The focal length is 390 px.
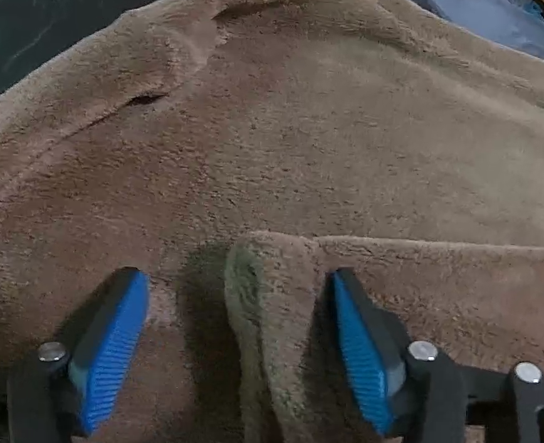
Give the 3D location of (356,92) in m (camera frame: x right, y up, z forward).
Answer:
(0.041, 0.060, 0.172)

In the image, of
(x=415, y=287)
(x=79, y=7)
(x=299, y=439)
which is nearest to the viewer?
(x=299, y=439)

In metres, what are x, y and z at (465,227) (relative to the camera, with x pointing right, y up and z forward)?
(0.083, -0.005, 0.150)

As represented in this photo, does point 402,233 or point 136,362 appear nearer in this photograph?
point 136,362

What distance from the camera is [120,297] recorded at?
0.09 metres

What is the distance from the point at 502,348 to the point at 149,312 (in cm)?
12.1

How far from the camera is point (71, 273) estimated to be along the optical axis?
10.7 centimetres

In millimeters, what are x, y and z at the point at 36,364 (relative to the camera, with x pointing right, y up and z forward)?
(-47, -31, 65)

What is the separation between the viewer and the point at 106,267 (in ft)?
0.37

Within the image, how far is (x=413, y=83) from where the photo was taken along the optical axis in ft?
0.61

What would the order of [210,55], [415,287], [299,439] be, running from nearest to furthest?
[299,439]
[415,287]
[210,55]

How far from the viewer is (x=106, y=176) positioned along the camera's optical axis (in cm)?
12.3

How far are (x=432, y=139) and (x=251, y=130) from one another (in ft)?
0.29

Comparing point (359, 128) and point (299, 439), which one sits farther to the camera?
point (359, 128)

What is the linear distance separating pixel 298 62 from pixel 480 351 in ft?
0.48

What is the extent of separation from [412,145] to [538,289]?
0.286 ft

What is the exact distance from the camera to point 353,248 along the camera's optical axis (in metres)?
0.12

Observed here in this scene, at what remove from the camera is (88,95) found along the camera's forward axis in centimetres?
11.5

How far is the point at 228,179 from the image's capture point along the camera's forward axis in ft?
0.45

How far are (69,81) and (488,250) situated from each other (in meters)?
0.16

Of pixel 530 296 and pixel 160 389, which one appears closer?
pixel 160 389

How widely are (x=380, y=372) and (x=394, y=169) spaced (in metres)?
0.10

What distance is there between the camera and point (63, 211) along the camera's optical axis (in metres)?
0.11
